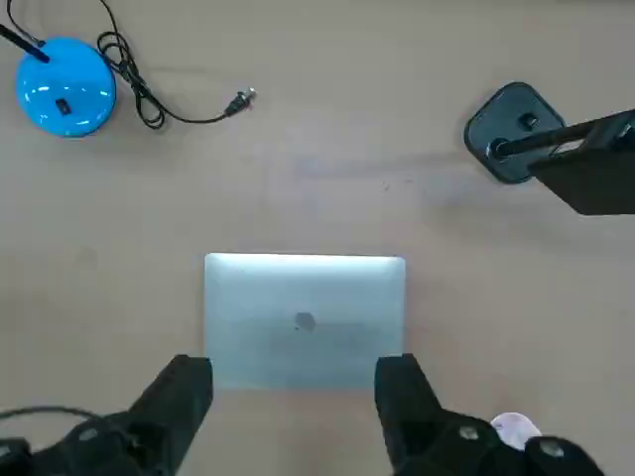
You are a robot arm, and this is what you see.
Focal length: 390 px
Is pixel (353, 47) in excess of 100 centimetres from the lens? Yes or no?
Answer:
No
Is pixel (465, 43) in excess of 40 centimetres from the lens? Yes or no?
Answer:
Yes
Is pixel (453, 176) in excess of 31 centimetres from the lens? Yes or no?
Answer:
Yes
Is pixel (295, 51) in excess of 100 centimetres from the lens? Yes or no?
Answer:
No
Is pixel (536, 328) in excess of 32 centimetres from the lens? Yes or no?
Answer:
Yes
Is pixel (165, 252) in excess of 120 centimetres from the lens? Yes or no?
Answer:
No
